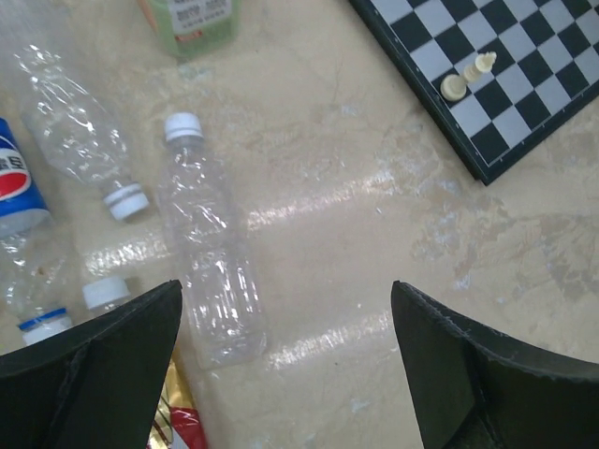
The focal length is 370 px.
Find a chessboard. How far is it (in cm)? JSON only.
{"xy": [541, 79], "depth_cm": 40.3}
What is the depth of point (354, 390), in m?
0.34
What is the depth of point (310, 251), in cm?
34.8
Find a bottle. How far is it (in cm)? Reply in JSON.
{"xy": [202, 229], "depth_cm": 33.0}
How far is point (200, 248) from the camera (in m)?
0.33
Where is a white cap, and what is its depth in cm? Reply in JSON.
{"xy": [183, 123], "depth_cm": 30.4}
